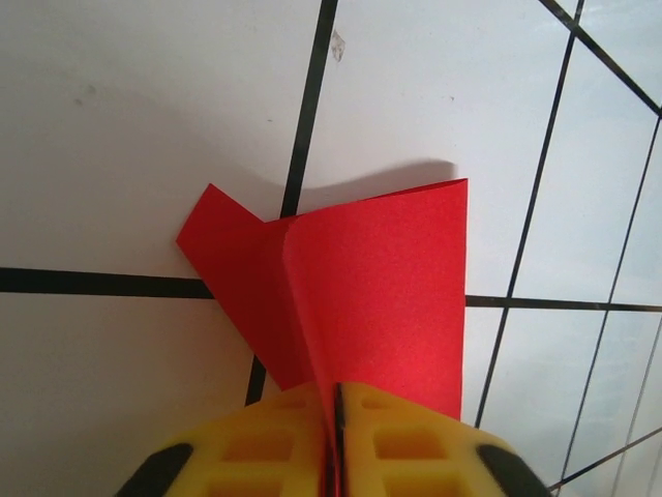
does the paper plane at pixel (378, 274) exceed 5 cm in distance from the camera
Yes.

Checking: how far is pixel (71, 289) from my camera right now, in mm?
69 mm.

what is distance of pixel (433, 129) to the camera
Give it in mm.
112 mm.

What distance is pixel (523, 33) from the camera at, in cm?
12.7 cm.

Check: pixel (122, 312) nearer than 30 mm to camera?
No.

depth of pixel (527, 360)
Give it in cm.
17.1 cm.

